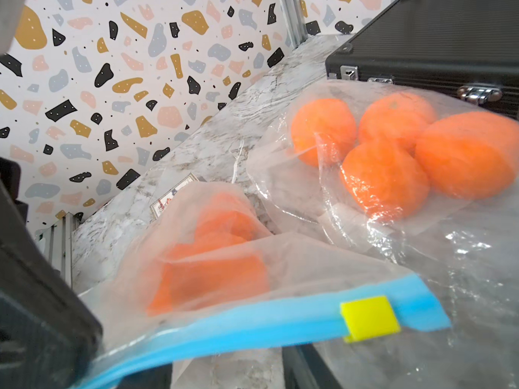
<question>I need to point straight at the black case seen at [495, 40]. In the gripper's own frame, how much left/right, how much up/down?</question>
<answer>Right by 27.0 centimeters / up by 9.8 centimeters</answer>
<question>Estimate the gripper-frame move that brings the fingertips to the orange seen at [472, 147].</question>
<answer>Right by 18.5 centimeters / up by 2.7 centimeters / forward by 12.6 centimeters</answer>
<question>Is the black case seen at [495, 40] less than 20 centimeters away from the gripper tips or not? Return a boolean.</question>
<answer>False</answer>
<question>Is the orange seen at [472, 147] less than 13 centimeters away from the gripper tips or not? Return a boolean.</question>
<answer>False</answer>
